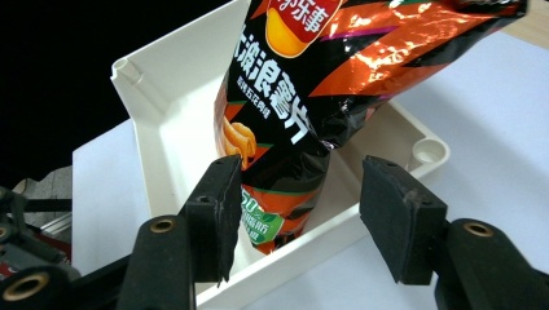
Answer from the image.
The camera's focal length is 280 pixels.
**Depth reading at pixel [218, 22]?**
roughly 33.2 centimetres

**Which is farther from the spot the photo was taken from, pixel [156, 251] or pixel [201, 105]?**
pixel [201, 105]

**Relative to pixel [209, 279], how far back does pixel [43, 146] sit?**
roughly 96.3 centimetres

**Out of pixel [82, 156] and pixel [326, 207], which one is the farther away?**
pixel [82, 156]

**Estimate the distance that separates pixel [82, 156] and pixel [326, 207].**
roughly 33.0 centimetres

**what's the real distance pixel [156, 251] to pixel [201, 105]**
roughly 32.7 centimetres

